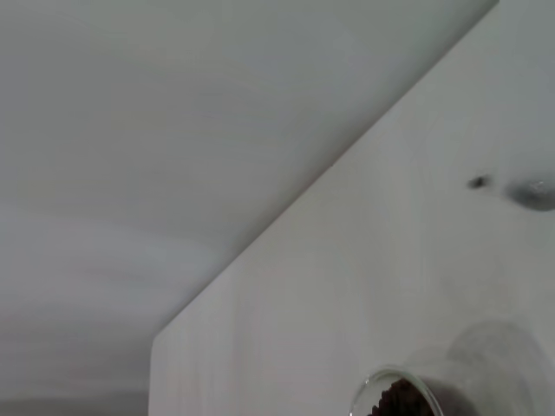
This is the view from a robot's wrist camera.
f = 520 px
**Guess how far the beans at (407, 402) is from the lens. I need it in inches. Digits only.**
11.5

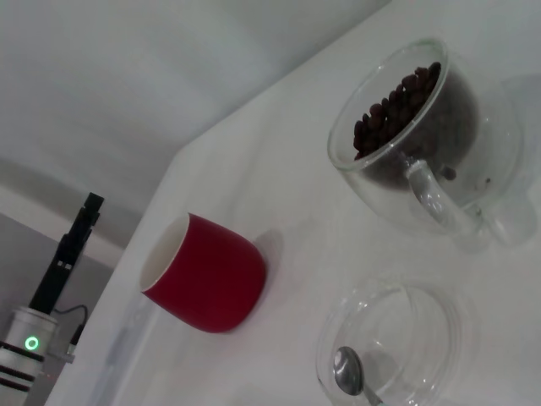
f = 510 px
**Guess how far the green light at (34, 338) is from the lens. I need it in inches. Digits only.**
24.2

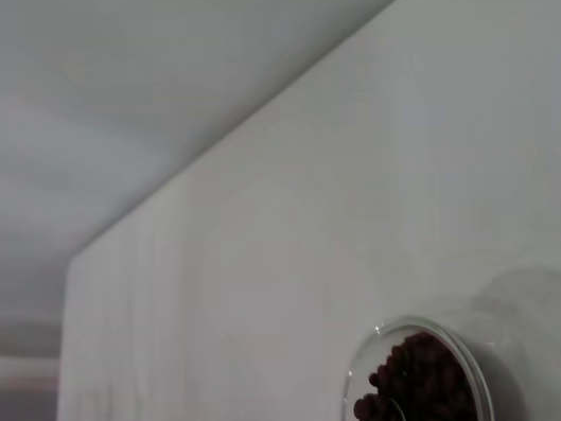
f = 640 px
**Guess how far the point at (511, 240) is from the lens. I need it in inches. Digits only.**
12.8

